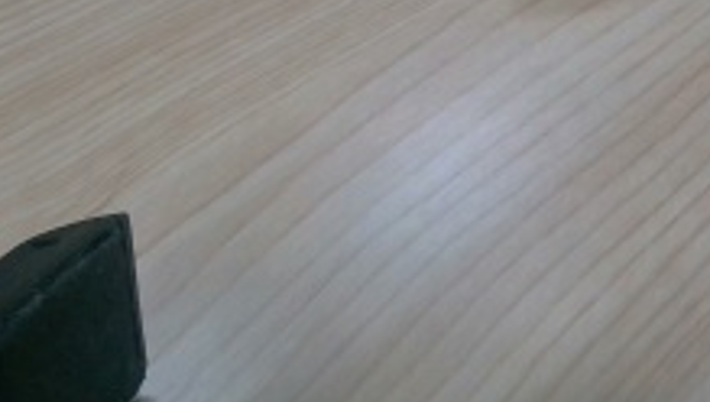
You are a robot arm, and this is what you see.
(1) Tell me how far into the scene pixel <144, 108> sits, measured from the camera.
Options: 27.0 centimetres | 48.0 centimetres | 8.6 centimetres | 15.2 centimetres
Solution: 15.2 centimetres
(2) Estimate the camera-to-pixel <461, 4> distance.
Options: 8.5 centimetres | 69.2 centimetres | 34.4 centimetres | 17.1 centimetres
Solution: 17.1 centimetres
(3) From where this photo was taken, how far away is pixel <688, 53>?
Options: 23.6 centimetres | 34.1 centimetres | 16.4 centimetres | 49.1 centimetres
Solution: 16.4 centimetres
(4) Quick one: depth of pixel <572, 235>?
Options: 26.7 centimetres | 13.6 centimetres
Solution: 13.6 centimetres
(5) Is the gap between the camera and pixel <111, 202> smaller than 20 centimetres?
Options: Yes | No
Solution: Yes
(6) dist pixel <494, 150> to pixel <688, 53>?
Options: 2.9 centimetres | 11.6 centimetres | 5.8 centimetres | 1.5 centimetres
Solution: 5.8 centimetres
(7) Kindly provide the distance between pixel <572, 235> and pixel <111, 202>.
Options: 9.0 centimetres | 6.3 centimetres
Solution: 9.0 centimetres
